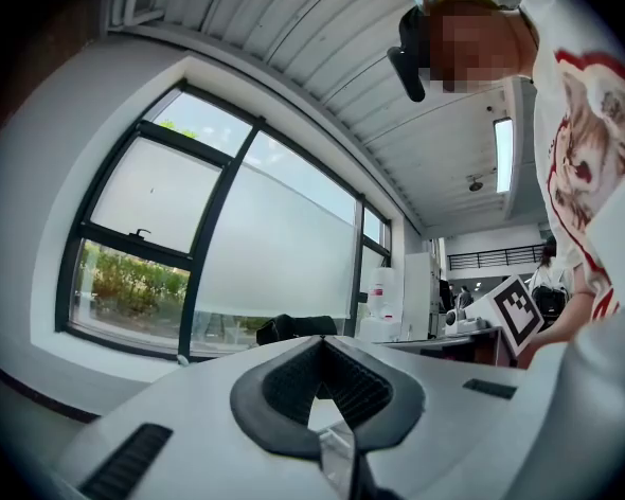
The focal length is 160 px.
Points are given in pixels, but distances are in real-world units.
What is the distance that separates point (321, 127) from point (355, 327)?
2391 millimetres

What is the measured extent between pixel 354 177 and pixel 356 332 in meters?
2.089

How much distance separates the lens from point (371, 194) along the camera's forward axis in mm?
2327

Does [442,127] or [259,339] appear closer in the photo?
[259,339]

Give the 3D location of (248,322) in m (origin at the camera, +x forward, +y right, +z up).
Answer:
(1.153, -0.512, -0.570)

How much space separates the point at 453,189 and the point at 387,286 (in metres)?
2.312

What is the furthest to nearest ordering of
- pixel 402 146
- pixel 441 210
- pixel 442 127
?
pixel 441 210
pixel 402 146
pixel 442 127

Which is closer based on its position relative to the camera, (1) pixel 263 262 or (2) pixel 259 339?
(2) pixel 259 339

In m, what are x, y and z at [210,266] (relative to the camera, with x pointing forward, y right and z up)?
(1.037, -0.731, -0.112)

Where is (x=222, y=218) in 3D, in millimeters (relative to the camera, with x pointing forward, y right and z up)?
(1140, -688, 244)

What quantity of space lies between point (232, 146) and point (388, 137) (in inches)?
69.43

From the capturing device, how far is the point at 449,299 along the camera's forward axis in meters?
2.880

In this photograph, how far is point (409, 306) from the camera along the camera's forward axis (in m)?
2.116

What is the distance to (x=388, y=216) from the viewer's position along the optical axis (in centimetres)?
281.2

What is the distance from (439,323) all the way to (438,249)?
17.968 feet

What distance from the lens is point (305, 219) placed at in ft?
5.472

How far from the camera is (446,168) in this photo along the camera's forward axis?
5.816 ft

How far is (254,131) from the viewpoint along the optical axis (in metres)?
1.306

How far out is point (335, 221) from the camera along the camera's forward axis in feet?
6.448

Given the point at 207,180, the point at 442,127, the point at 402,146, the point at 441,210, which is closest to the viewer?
the point at 207,180

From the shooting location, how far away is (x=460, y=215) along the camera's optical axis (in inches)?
103.14

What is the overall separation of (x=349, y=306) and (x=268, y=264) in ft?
3.798

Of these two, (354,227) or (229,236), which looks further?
(354,227)
